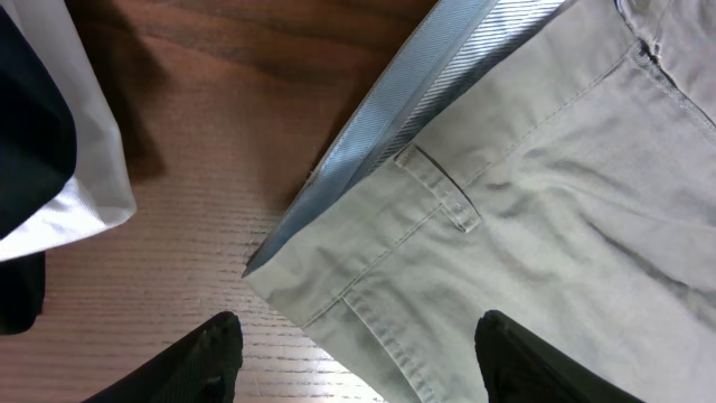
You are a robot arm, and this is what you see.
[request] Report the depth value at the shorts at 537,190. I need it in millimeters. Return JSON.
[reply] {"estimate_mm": 179}
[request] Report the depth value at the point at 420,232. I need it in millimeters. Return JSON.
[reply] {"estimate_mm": 176}
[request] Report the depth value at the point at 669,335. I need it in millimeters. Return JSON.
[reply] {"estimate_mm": 203}
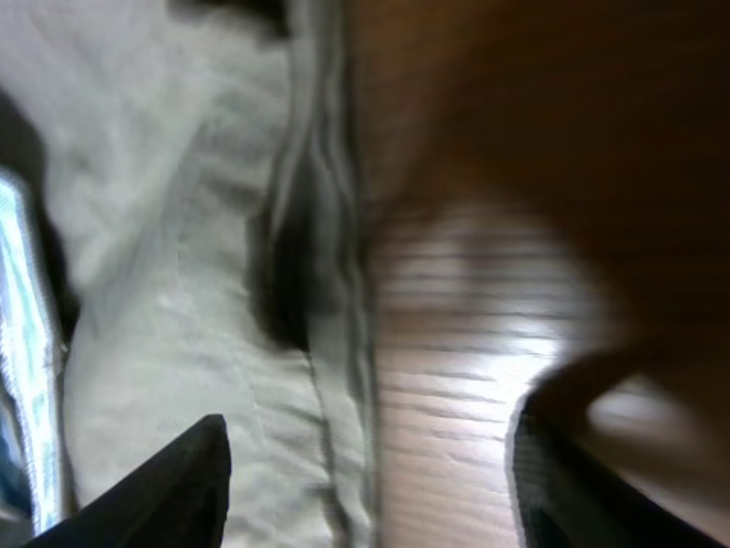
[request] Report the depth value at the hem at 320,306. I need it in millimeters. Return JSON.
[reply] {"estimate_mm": 108}
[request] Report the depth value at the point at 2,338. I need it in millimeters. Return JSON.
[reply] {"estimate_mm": 189}
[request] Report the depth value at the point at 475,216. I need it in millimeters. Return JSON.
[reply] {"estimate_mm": 84}
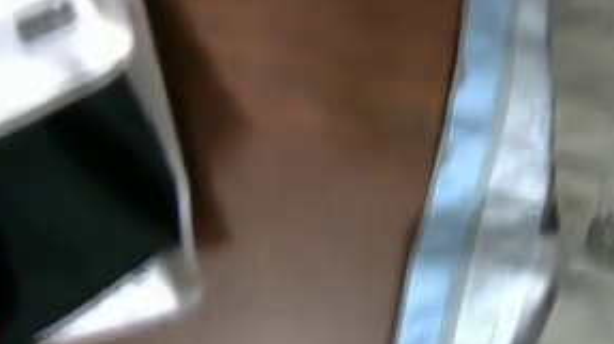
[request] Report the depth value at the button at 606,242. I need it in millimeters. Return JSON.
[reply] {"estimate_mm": 237}
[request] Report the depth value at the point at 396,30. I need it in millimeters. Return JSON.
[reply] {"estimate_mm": 245}
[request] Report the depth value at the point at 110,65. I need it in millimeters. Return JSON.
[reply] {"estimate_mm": 176}
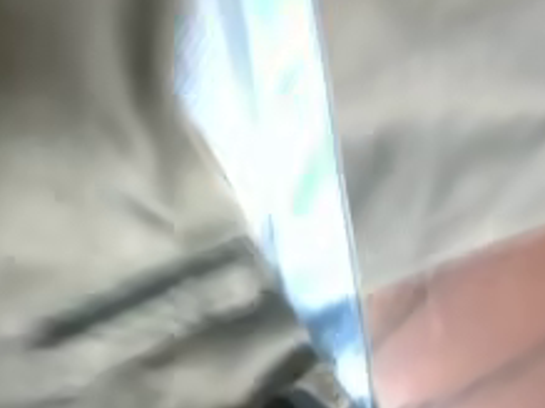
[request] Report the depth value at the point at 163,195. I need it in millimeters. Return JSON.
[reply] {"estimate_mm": 195}
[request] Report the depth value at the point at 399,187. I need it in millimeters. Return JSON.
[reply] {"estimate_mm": 215}
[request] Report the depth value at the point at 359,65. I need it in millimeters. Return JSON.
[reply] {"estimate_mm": 204}
